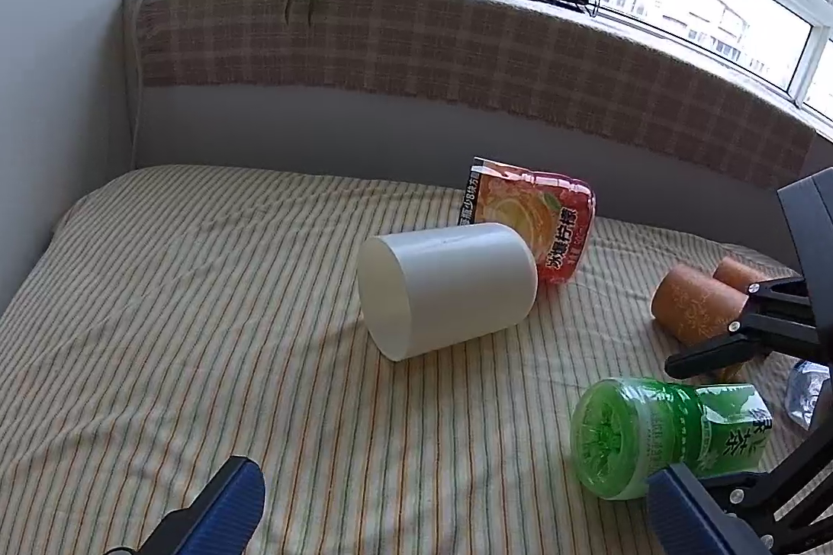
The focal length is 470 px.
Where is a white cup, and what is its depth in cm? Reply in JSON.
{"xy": [449, 289], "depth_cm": 25.5}
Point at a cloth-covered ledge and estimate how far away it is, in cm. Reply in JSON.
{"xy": [449, 56], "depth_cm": 45.6}
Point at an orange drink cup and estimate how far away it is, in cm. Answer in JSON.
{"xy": [537, 216], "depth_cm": 32.3}
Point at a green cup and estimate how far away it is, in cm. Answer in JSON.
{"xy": [661, 435], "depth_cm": 20.7}
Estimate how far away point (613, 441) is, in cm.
21.9
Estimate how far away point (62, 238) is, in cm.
30.7
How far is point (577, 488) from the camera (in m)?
0.247
